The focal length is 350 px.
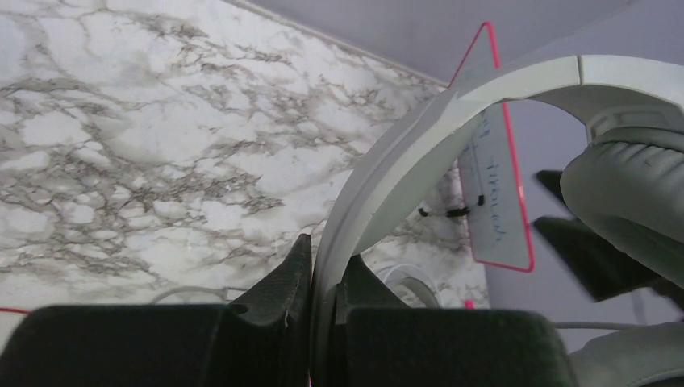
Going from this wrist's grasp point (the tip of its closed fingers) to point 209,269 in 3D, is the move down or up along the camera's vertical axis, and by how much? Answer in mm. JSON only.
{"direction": "down", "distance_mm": 77}

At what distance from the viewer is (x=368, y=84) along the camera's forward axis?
734mm

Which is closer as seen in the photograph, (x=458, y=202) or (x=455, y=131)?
(x=455, y=131)

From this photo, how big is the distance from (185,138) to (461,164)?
0.59 m

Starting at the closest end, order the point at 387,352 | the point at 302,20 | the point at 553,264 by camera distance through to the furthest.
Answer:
the point at 387,352 → the point at 302,20 → the point at 553,264

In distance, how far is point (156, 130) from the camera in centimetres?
45.3

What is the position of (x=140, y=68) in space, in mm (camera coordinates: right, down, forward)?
(-270, -170, 456)

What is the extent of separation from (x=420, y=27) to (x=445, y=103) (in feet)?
2.29

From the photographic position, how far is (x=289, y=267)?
4.02 inches

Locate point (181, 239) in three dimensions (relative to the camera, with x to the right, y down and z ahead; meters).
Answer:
(-0.211, 0.054, 0.446)

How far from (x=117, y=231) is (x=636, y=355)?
46.8 cm

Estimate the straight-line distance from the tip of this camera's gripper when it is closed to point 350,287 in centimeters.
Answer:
6.3

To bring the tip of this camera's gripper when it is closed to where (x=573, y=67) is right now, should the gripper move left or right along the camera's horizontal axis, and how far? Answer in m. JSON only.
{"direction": "right", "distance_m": 0.070}

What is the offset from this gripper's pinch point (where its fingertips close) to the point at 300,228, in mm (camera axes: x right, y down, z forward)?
(-65, 31, 414)

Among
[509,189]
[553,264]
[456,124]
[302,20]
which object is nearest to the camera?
[456,124]

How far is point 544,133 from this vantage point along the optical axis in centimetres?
81.1

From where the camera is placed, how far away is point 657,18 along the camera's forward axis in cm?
65.7

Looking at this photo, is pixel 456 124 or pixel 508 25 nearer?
pixel 456 124

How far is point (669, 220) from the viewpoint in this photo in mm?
107

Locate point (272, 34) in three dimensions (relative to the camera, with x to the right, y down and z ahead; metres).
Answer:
(-0.127, -0.284, 0.603)

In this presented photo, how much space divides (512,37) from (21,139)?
87.0 cm

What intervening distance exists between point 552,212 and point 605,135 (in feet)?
2.54

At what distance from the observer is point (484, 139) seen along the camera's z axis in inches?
25.82

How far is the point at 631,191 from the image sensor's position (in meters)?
0.12

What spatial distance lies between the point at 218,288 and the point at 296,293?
1.390 ft

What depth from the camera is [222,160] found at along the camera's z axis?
502 mm

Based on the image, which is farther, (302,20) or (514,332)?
(302,20)
